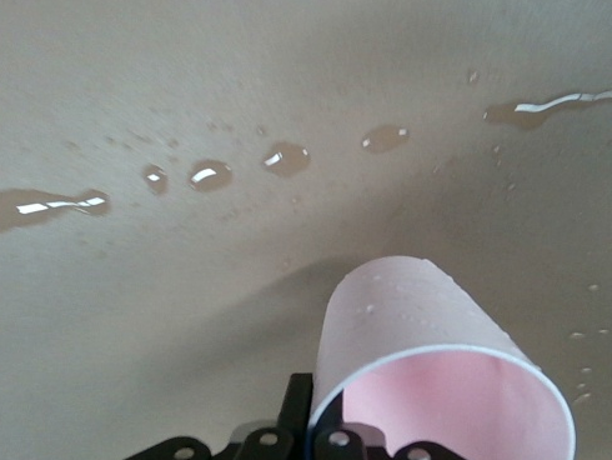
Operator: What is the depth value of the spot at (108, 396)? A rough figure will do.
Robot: 27 cm
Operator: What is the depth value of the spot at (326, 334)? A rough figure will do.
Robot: 17 cm
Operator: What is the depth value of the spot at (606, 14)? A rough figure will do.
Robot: 21 cm
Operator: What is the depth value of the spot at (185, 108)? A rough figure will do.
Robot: 23 cm
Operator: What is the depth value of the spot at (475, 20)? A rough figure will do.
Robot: 21 cm
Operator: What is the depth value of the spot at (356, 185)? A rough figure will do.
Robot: 23 cm
